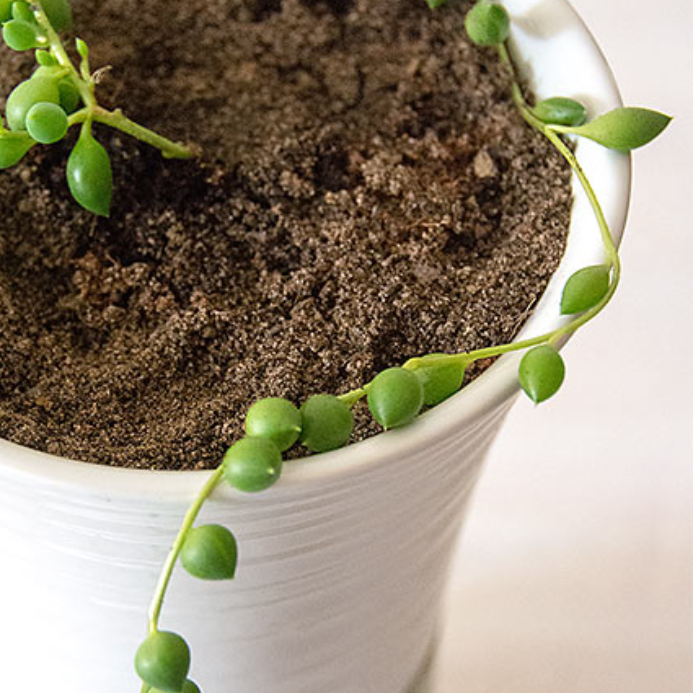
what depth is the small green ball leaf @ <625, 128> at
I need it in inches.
14.0
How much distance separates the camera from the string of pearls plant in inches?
13.9
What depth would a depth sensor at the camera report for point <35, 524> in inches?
13.3
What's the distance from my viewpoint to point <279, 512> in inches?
12.9
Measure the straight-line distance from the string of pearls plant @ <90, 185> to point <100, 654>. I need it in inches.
2.6
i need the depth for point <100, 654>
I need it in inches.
14.2
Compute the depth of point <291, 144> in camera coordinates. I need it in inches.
15.0
